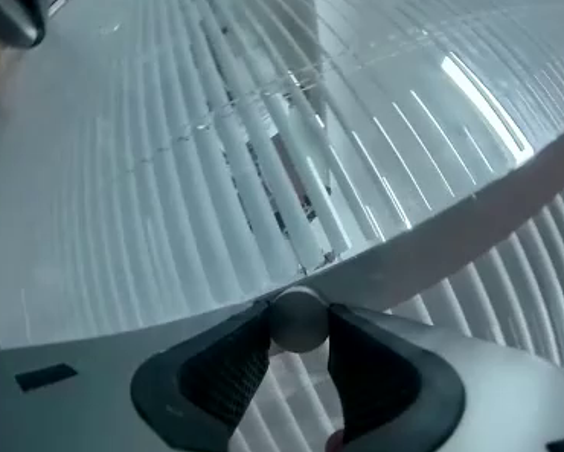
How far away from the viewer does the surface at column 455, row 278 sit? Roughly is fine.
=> Looks like 5 inches.
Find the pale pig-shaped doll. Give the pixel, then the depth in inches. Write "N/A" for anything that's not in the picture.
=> N/A
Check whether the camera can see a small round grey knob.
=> yes
